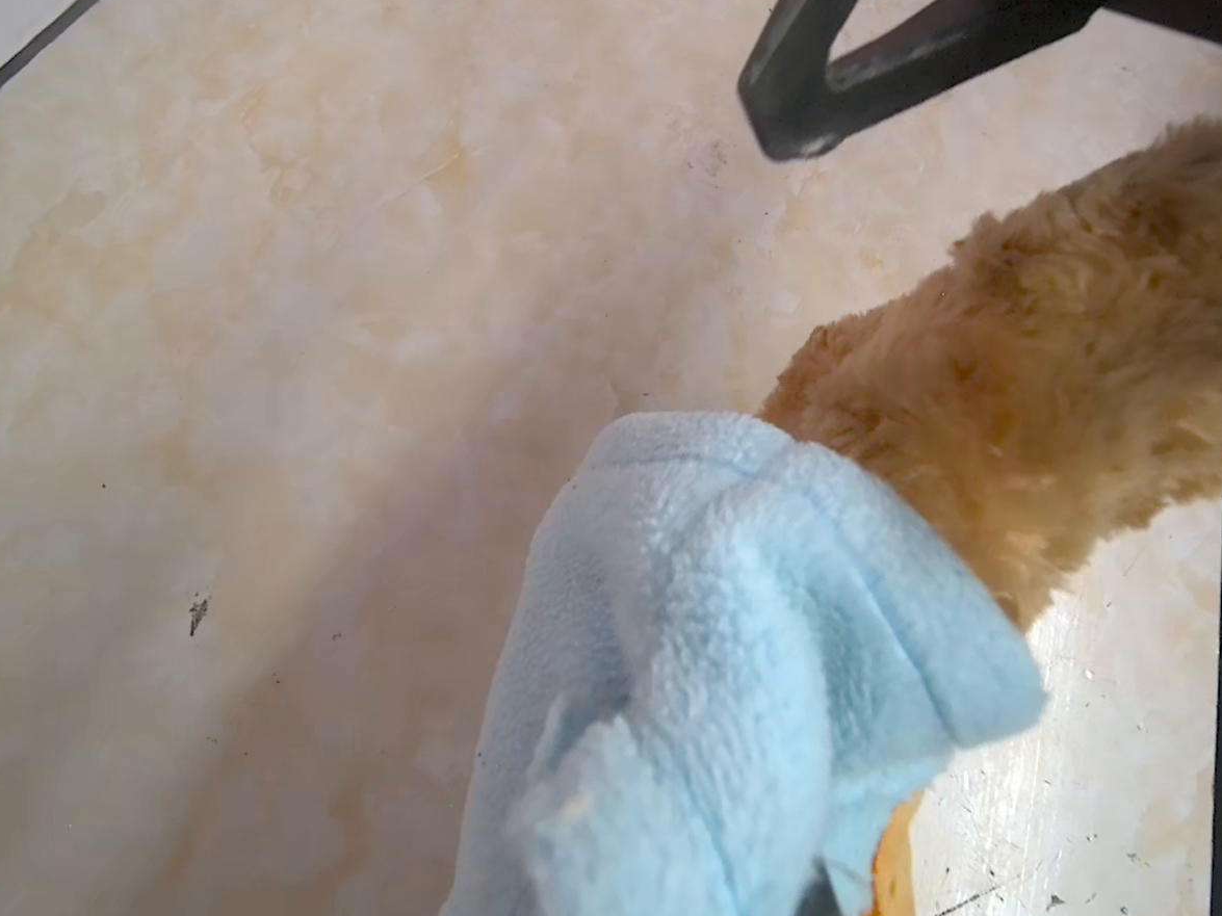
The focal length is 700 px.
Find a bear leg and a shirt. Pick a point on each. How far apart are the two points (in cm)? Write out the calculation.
Bear leg: pixel (1094, 344), depth ~ 9.5 cm
Shirt: pixel (694, 690), depth ~ 7.3 cm
Difference across the image ~ 6.5 cm
Depth difference = 9.5 - 7.3 = 2.2 cm
Distance = sqrt(difference across the image**2 + depth difference**2) = sqrt(6.5**2 + 2.2**2) = 6.9 cm
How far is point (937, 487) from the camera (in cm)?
9.9
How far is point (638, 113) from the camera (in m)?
0.421
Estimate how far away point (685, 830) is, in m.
0.065
